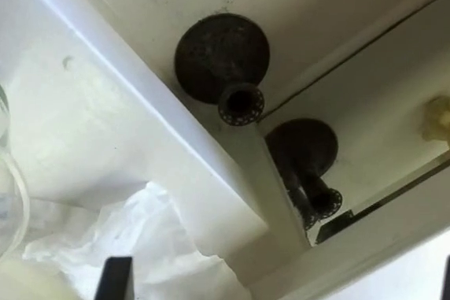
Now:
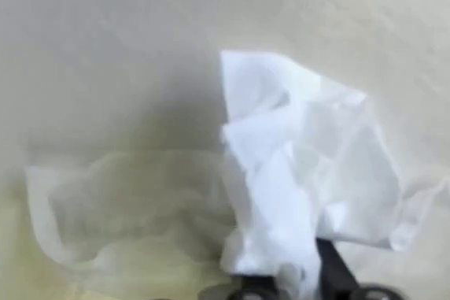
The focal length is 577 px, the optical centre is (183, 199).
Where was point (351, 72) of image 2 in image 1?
[153, 189]
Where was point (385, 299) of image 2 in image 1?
on the gripper
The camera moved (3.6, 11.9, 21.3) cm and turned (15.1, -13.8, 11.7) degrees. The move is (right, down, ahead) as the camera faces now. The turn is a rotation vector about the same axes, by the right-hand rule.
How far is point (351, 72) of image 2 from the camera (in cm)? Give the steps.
Match in image 1: (153, 189)
Lens distortion: small
Without the rotation = (153, 189) rotated by (-15.1, 13.8, -11.7) degrees = (309, 337)
Disparity in y = 337 - 72 = 265 px
Pixels from centre = 337 - 199 = 138 px
Depth = (focal length * move down - pixels from centre * move ahead) / disparity = (577 * 11.9 - 138 * 21.3) / 265 = (6866.3 - 2939.4) / 265 = 3926.9 / 265 = 14.8 cm
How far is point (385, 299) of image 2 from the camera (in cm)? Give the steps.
Match in image 1: it moves with the camera, so can't triangulate
Depth ~ 12.7 cm
